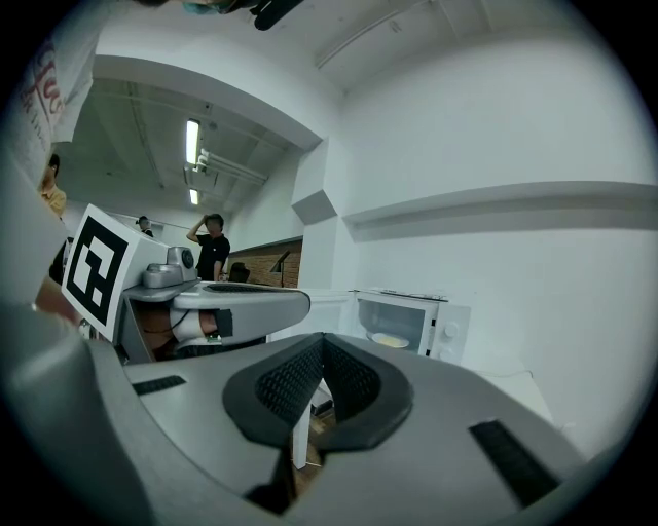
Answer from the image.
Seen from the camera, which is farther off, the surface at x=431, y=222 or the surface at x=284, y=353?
The surface at x=431, y=222
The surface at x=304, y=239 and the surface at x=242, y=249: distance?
2419mm
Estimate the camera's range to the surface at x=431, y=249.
741mm
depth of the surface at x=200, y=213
4234mm
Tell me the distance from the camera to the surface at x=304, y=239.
1281mm
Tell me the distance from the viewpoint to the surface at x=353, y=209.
976mm
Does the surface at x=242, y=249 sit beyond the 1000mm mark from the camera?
Yep
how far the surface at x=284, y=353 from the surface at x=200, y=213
6169mm
